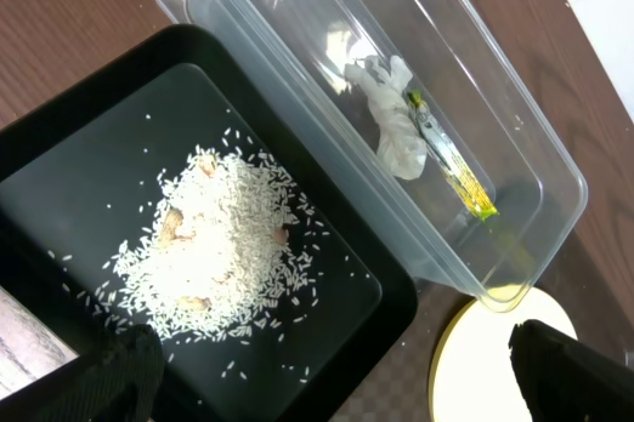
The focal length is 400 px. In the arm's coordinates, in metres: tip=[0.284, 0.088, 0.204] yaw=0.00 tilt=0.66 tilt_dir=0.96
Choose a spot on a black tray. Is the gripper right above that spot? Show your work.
Black tray: pixel (67, 163)
Spot straight below the gripper: (213, 268)
Gap right in the picture: about -0.095 m
Gap up in the picture: about 0.071 m
Picture right, in the arm's axes = (cos(yaw), sin(yaw)) = (cos(0.00), sin(0.00)) = (1.000, 0.000)
Picture up, in the arm's axes = (-sin(yaw), cos(yaw)) = (0.000, 1.000)
Move = gap right * picture right + gap up * picture up = -0.095 * (1.000, 0.000) + 0.071 * (0.000, 1.000) = (-0.095, 0.071) m
Target = tip + move = (0.284, 0.088) + (-0.095, 0.071) = (0.189, 0.159) m
Distance to move = sqrt((-0.095)^2 + 0.071^2) = 0.119 m
Lined up (within 0.02 m)? 0.119 >= 0.02, so no
